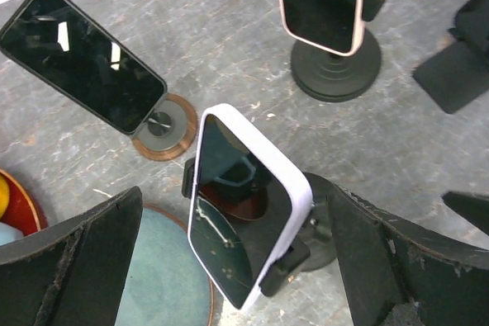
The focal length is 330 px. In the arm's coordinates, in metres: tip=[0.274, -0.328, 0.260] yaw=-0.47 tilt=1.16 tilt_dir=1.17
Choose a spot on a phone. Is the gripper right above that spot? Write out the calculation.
Phone: pixel (49, 37)
Where the gripper would land: (240, 201)
Offset right in the picture ≈ -0.184 m
Offset up in the picture ≈ 0.161 m
Picture right, in the arm's axes = (cos(yaw), sin(yaw)) = (cos(-0.47), sin(-0.47)) = (0.892, -0.453)
Picture up, in the arm's axes = (-sin(yaw), cos(yaw)) = (0.453, 0.892)
Move = offset right · picture right + offset up · picture up = -0.184 · (0.892, -0.453) + 0.161 · (0.453, 0.892) = (-0.091, 0.227) m
Goal = tip + move = (0.274, -0.328) + (-0.091, 0.227) = (0.183, -0.101) m
Distance to move = √((-0.091)² + 0.227²) = 0.245 m
Lined up (within 0.02 m)? 0.245 ≥ 0.02, so no
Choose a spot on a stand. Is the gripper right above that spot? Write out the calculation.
Stand: pixel (168, 133)
Where the gripper would land: (240, 201)
Offset right in the picture ≈ -0.126 m
Offset up in the picture ≈ 0.121 m
Picture right, in the arm's axes = (cos(yaw), sin(yaw)) = (cos(-0.47), sin(-0.47)) = (0.892, -0.453)
Picture up, in the arm's axes = (-sin(yaw), cos(yaw)) = (0.453, 0.892)
Move = offset right · picture right + offset up · picture up = -0.126 · (0.892, -0.453) + 0.121 · (0.453, 0.892) = (-0.058, 0.165) m
Goal = tip + move = (0.274, -0.328) + (-0.058, 0.165) = (0.216, -0.163) m
Distance to move = √((-0.058)² + 0.165²) = 0.175 m
Lined up (within 0.02 m)? 0.175 ≥ 0.02, so no
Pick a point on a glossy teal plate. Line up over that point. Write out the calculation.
Glossy teal plate: pixel (165, 308)
Where the gripper would land: (240, 201)
Offset right in the picture ≈ -0.122 m
Offset up in the picture ≈ -0.091 m
Picture right, in the arm's axes = (cos(yaw), sin(yaw)) = (cos(-0.47), sin(-0.47)) = (0.892, -0.453)
Picture up, in the arm's axes = (-sin(yaw), cos(yaw)) = (0.453, 0.892)
Move = offset right · picture right + offset up · picture up = -0.122 · (0.892, -0.453) + (-0.091) · (0.453, 0.892) = (-0.150, -0.026) m
Goal = tip + move = (0.274, -0.328) + (-0.150, -0.026) = (0.124, -0.354) m
Distance to move = √((-0.150)² + (-0.026)²) = 0.152 m
Lined up before moving (within 0.02 m)? 0.152 ≥ 0.02, so no
